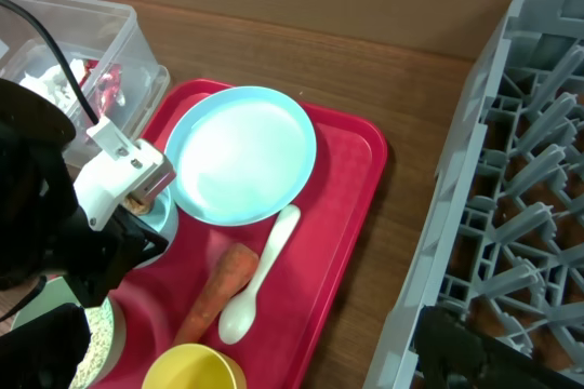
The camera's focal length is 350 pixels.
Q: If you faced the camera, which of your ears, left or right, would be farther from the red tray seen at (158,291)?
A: Left
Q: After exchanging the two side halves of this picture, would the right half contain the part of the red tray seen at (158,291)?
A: Yes
